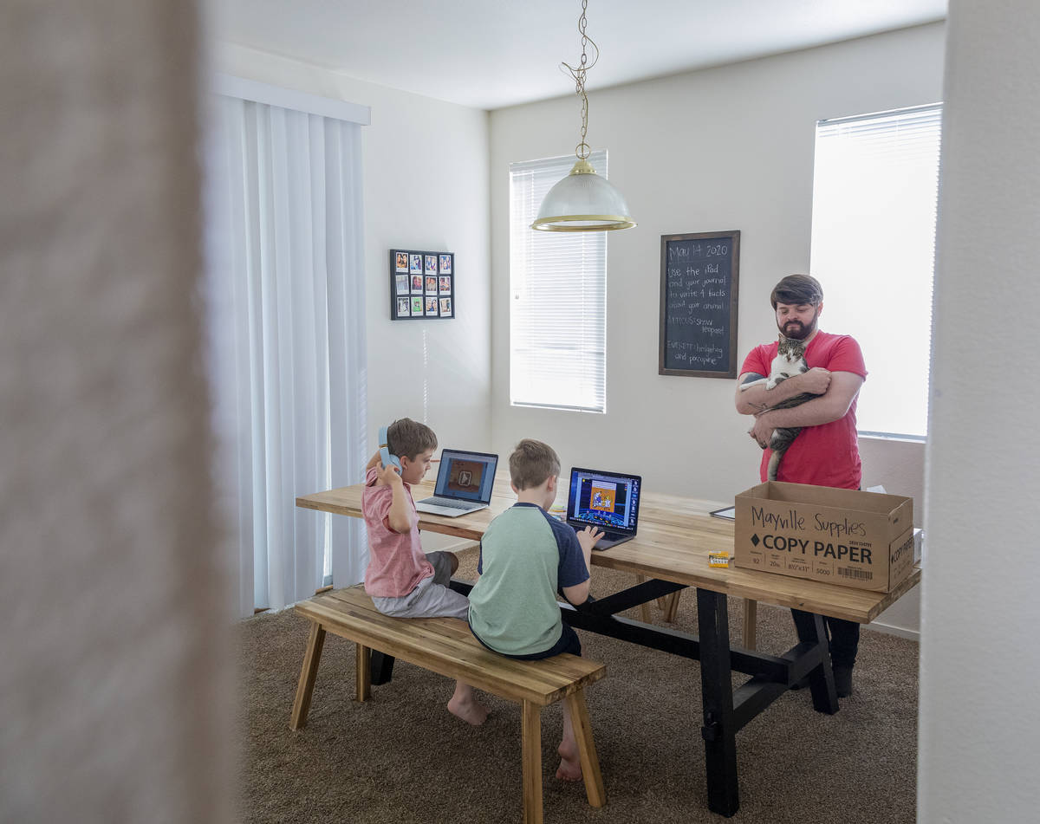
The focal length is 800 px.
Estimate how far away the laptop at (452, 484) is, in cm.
336.5
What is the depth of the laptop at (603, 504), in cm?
290.4
